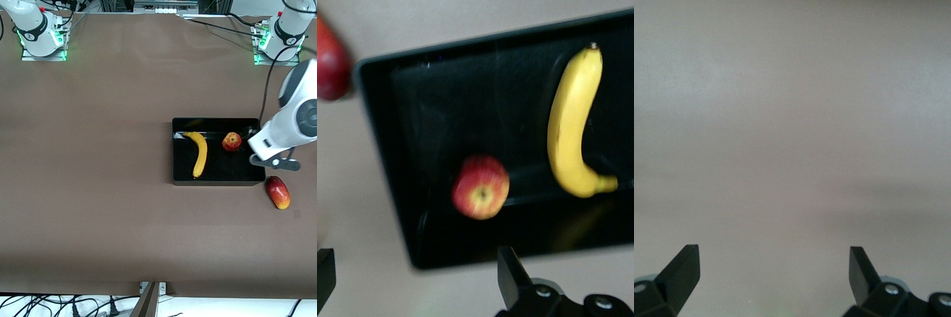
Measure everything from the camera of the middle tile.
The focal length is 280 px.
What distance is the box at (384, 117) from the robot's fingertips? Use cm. approximately 16.1 cm
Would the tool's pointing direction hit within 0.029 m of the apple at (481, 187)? no
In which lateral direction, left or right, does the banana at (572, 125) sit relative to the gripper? right
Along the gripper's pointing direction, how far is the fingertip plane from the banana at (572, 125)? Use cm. approximately 15.5 cm
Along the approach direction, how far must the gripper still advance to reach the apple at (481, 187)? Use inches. approximately 6.1 in
